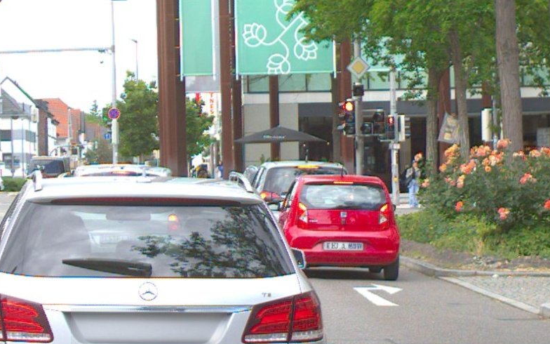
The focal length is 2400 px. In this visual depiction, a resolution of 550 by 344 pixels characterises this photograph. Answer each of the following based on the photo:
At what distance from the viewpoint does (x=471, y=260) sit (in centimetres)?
3603

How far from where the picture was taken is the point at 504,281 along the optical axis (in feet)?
107

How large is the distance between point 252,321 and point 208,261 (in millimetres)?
346

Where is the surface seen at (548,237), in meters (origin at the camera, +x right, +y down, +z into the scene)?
(4.20, 1.00, 37.23)

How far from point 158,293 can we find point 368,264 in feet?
74.2

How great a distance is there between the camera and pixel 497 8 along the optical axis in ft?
144

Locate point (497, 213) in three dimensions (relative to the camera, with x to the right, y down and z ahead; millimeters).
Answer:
(3494, 640, 37948)

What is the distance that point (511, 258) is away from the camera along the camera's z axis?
34284 mm

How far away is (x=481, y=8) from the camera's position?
43.8m

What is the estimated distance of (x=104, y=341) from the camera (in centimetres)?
1067

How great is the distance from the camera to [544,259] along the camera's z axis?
35.2m

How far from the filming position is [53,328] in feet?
35.6

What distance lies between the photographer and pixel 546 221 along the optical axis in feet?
124

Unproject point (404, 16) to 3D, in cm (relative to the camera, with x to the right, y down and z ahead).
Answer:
(240, -286, 4469)
